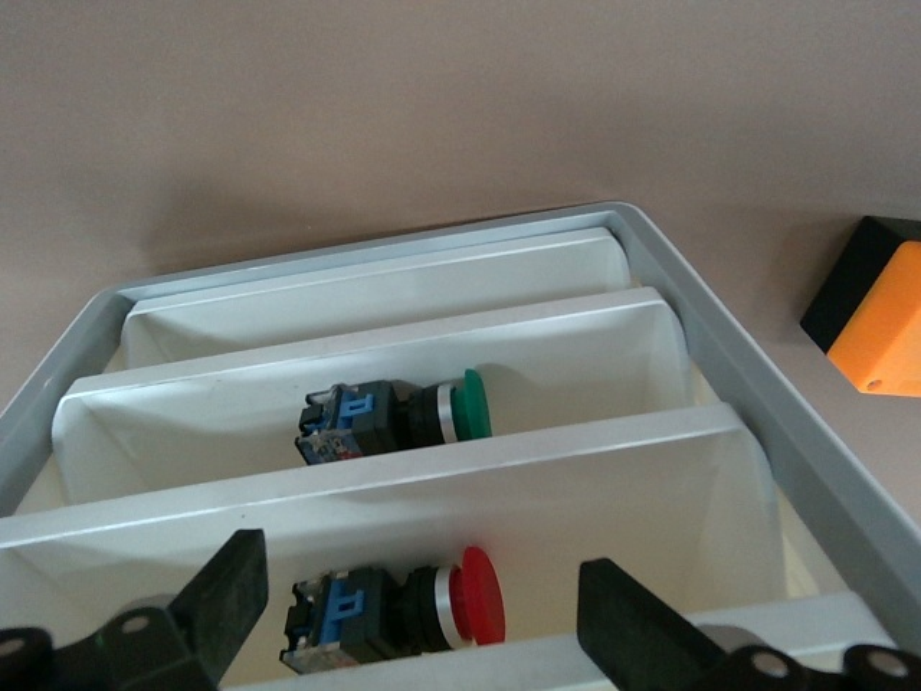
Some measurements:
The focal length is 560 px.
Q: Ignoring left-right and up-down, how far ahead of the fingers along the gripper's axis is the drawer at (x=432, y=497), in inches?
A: Roughly 0.9 in.
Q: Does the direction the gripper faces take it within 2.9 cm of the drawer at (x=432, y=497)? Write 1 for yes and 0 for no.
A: 1
